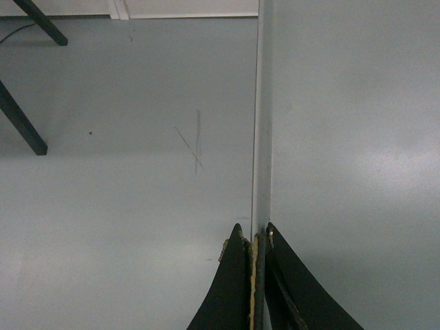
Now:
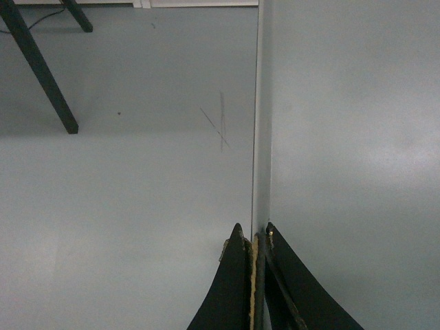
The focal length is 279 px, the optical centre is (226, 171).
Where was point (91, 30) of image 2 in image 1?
[65, 43]
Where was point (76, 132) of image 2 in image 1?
[45, 153]
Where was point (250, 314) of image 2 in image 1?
on the gripper
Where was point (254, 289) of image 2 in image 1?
on the gripper
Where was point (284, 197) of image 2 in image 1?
moved
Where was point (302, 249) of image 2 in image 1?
moved
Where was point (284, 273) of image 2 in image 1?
on the gripper
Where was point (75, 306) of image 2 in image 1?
out of view
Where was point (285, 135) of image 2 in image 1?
moved
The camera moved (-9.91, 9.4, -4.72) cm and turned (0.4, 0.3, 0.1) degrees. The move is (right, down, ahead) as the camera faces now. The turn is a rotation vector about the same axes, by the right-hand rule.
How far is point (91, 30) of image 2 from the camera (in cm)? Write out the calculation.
In image 1: (65, 43)
Lens distortion: small
Corrected for the turn = (65, 43) rotated by (-0.4, -0.3, -0.1) degrees = (63, 45)
Disparity in x = 63 - 91 = -28 px
Pixels from centre = 63 - 226 = -163 px
Depth = (focal length × move right - pixels from centre × move ahead) / disparity = (279 × (-9.91) - (-163) × (-4.72)) / (-28) = (-2764.89 - 769.36) / (-28) = -3534.25 / (-28) = 126.2 cm
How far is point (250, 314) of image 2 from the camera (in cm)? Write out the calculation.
In image 1: it moves with the camera, so can't triangulate
Estimated depth ≈ 7.6 cm
